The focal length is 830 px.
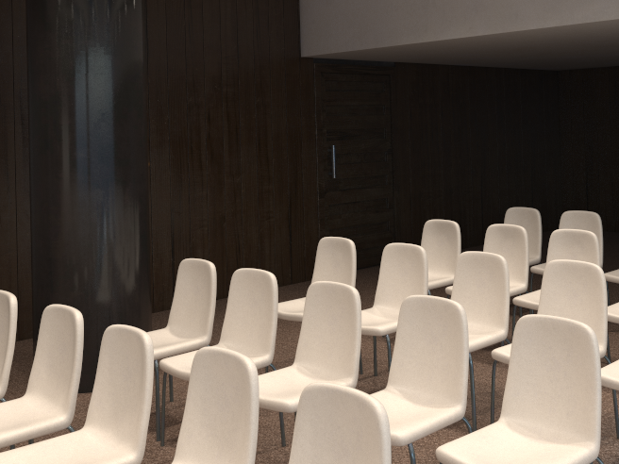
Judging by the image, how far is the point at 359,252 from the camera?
983cm

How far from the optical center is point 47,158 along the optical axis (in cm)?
546

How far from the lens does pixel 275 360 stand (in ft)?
20.3

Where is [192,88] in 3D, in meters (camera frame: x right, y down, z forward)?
(-1.14, -1.40, 7.99)

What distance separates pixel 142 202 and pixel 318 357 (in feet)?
6.78

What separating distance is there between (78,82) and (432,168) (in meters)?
6.11

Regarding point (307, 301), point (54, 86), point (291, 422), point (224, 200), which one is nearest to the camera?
point (307, 301)

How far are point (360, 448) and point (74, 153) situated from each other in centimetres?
353

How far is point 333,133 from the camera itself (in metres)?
9.41

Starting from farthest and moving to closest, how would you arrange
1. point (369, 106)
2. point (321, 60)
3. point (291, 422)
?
1. point (369, 106)
2. point (321, 60)
3. point (291, 422)

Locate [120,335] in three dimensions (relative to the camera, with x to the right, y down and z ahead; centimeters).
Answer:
(-77, 41, 347)

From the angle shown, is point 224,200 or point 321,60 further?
point 321,60

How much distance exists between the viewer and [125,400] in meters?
3.45

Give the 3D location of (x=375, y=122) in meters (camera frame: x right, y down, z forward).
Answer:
(0.79, -1.31, 9.84)

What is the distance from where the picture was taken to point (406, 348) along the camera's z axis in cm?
390

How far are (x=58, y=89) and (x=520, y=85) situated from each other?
8.18 metres

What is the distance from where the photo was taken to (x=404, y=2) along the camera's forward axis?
7.79 m

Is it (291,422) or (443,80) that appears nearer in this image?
(291,422)

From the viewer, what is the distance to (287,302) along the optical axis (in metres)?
5.87

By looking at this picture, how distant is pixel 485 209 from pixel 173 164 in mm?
5170

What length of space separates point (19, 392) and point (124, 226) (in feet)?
4.14

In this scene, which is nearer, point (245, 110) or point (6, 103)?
point (6, 103)

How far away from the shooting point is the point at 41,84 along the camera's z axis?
5418 millimetres
